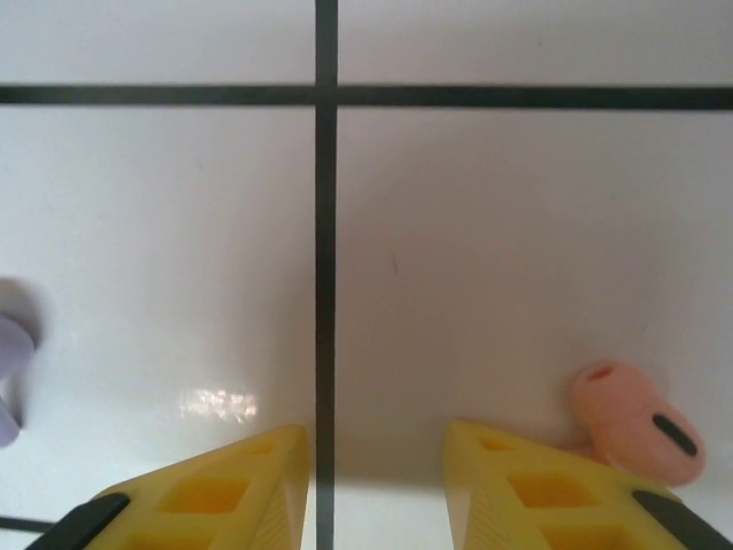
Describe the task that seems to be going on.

The gripper is open above the tiled surface, possibly to pick up one of the small objects, though the exact task isn't clear.

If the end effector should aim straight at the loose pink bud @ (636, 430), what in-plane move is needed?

Right 4.9 cm / up 0.9 cm

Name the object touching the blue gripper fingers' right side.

The fingers are yellow, not blue; a pink earbud-like object is by the right one.

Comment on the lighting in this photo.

The lighting is soft and somewhat dim, with a small bright glare on the glossy tile at the lower left.

